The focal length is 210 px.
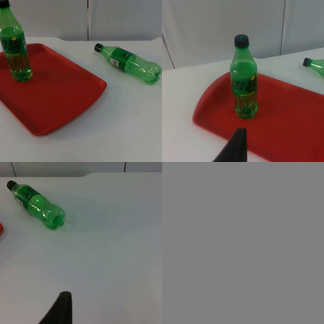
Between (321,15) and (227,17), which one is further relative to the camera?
(321,15)

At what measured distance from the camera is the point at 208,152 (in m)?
0.495

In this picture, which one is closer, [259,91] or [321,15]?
[259,91]

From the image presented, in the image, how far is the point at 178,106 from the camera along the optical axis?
1.990ft

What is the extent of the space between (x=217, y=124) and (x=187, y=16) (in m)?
0.326

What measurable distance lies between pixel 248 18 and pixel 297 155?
433mm

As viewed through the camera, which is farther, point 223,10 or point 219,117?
point 223,10

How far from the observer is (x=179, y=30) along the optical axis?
64.0cm

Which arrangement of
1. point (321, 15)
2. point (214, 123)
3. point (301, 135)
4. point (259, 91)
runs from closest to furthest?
1. point (301, 135)
2. point (214, 123)
3. point (259, 91)
4. point (321, 15)

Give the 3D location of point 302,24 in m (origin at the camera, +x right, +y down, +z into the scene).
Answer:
(0.212, -0.201, 0.737)

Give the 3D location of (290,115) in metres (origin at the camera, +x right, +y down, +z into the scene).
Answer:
(0.129, 0.095, 0.559)

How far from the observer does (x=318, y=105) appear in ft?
1.905

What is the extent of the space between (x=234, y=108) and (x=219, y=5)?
305 mm

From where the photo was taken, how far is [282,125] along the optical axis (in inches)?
21.15

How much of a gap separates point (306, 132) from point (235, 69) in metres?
0.245

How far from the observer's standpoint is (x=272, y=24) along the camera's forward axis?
0.707 metres

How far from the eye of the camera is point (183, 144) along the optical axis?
0.516 metres

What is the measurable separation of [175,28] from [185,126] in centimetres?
29.3

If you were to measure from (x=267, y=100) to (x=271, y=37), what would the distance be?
0.256 m

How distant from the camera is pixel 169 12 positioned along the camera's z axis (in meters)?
0.598

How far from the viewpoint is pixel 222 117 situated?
56.6 cm

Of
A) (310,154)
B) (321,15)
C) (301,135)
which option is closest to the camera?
(310,154)

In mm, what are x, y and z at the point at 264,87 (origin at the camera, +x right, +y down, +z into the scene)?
(68, 20, 643)
